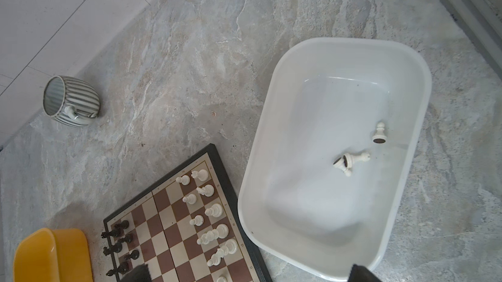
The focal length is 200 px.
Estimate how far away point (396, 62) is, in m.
0.224
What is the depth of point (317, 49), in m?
0.254
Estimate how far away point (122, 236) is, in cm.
39.7
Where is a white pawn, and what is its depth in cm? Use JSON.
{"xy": [189, 198], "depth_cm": 34.0}
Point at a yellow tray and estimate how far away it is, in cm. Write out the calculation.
Pixel: (44, 269)
Endpoints: (13, 279), (92, 277)
Size in pixels = √((92 - 13)² + (279 - 277)²) = 79 px
Physical size ≈ 17.6 cm
Depth = focal length · physical size / size in pixels = 200 · 17.6 / 79 = 44.6 cm
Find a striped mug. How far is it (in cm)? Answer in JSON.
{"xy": [70, 98], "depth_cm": 42.1}
